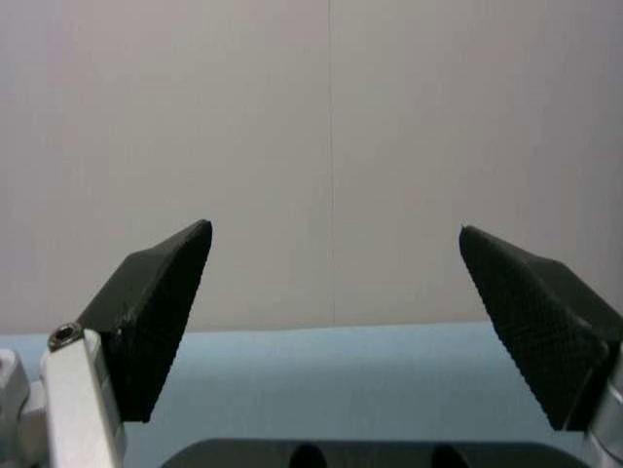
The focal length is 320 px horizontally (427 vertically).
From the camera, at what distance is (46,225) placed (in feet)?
2.333

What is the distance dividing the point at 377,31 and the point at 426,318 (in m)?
0.481

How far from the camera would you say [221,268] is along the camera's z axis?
696 mm

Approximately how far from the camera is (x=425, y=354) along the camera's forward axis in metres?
0.609

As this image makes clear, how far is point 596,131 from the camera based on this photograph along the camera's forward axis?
26.52 inches

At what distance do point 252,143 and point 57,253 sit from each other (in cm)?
47.3

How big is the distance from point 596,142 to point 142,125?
38.24 inches

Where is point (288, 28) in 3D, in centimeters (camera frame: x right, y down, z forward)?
(-4.3, -33.6, 68.7)

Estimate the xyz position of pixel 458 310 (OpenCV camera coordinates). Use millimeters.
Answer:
(328, 123, 687)

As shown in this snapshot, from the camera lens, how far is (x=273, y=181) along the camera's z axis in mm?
692

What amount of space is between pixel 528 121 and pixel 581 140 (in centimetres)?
11.7

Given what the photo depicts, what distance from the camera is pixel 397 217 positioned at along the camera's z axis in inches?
27.27

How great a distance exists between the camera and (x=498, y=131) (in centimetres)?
68.1

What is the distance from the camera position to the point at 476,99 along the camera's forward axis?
68.1 centimetres

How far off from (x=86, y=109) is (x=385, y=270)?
693 mm

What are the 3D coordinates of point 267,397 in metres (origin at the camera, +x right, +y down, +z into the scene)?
(-0.074, 0.220, 0.572)

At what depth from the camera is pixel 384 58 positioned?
0.686 m

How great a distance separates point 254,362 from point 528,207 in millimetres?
626
